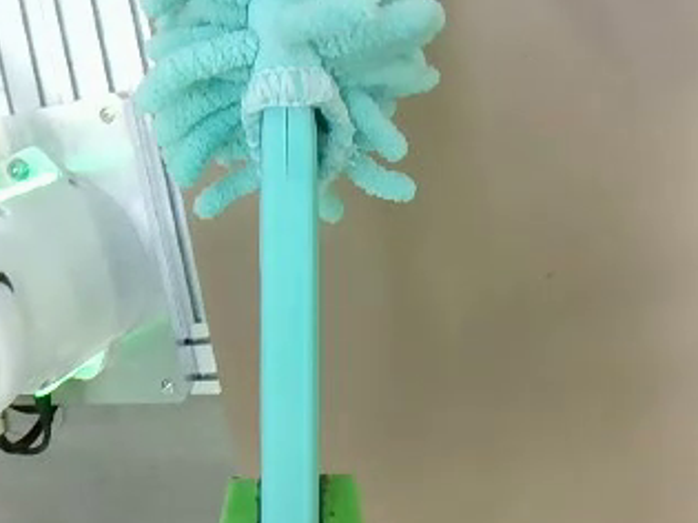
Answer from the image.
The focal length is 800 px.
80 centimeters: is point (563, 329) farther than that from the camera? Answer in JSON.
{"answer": false}
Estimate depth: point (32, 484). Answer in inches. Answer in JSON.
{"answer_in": 65.6}
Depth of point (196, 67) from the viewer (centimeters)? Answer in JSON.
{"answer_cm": 14.2}
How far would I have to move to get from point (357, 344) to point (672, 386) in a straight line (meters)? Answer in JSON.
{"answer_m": 0.168}
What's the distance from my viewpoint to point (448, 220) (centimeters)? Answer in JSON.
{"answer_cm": 38.7}
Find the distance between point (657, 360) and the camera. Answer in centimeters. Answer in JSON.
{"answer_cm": 38.8}
